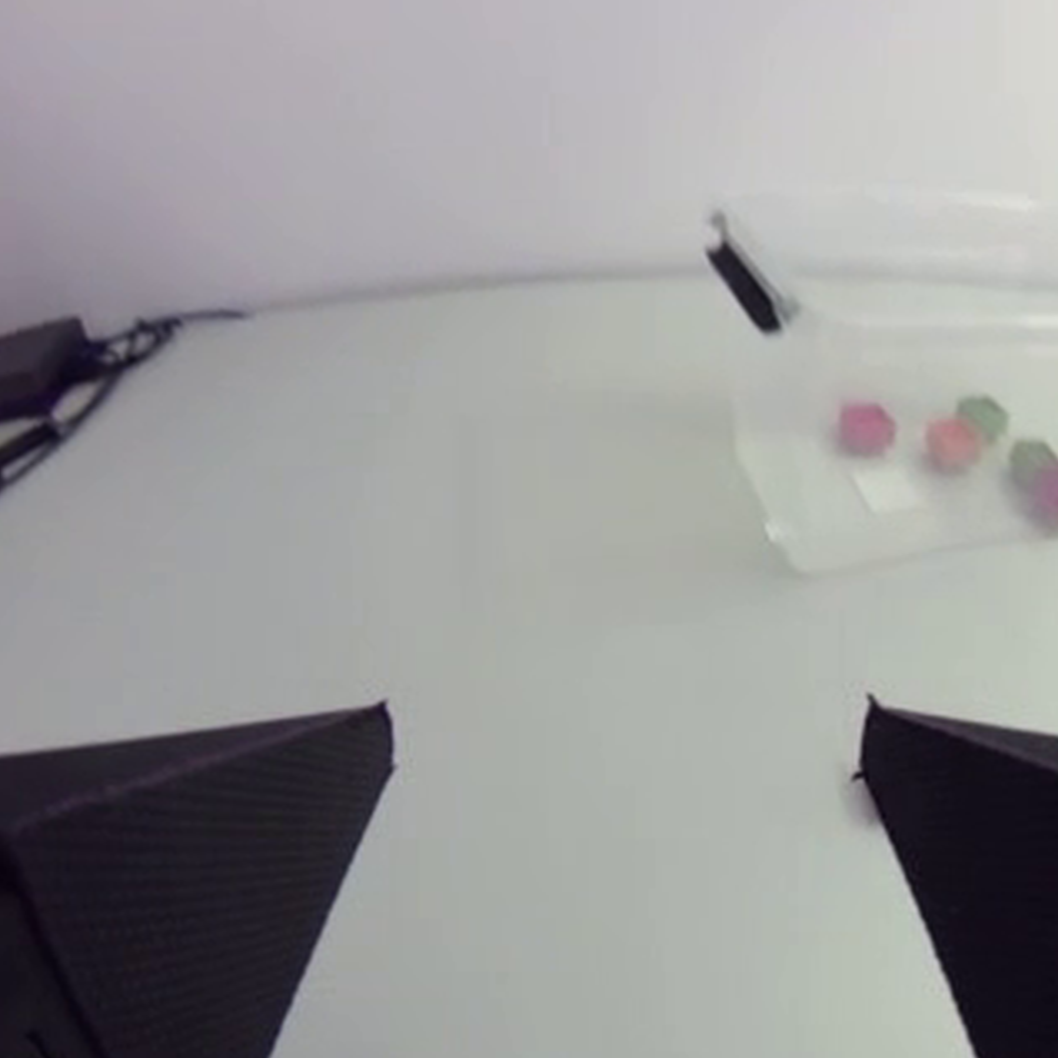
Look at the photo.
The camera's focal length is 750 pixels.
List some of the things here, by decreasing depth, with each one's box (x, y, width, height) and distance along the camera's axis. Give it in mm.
1. pink cube: [925, 416, 60, 56]; 381 mm
2. green cube: [955, 396, 53, 46]; 367 mm
3. pink cube: [838, 403, 57, 53]; 363 mm

